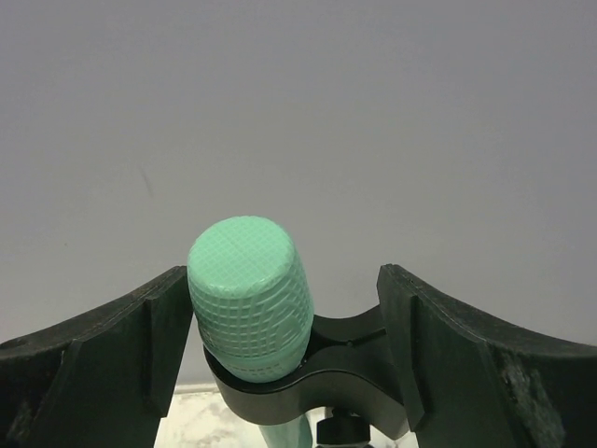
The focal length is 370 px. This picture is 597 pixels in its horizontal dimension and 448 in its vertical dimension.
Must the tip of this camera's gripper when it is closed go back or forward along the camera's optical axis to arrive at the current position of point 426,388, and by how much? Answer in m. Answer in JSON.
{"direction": "back", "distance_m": 0.055}

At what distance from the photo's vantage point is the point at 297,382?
145 millimetres

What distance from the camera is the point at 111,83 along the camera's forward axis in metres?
0.209

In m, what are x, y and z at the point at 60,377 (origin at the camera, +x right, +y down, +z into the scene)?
(-0.044, 0.027, 0.065)

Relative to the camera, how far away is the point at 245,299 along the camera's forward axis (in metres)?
0.108

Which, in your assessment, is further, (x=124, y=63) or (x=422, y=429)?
(x=124, y=63)

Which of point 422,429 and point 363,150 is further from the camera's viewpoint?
point 363,150

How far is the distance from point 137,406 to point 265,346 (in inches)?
1.66

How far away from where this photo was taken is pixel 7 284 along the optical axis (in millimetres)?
333

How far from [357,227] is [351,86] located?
0.391 feet

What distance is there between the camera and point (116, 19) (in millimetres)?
186

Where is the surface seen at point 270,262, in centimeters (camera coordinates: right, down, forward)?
(-0.9, 1.1, 11.2)

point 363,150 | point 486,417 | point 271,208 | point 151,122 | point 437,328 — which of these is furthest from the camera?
point 271,208

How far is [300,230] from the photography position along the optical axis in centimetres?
29.8

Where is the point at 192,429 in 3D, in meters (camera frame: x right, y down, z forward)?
(-0.132, 0.249, 0.443)

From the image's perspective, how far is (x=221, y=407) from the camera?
460 mm

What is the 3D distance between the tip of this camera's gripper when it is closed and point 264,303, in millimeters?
39

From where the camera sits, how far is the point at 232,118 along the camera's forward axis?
227mm

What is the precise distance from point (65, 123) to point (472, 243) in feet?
1.046

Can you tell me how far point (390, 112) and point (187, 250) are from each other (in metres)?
0.196

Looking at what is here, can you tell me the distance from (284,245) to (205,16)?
0.461 ft

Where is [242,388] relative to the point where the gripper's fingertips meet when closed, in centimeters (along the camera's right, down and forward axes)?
(-1.7, 4.5, -0.5)

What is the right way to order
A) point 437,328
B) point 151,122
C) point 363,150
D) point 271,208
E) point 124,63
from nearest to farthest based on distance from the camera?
1. point 437,328
2. point 124,63
3. point 151,122
4. point 363,150
5. point 271,208

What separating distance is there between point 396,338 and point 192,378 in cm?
42.7

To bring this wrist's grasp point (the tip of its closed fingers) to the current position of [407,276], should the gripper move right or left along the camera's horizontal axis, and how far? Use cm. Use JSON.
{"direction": "right", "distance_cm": 4.2}

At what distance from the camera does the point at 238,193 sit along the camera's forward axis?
0.884ft

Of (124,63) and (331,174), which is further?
(331,174)
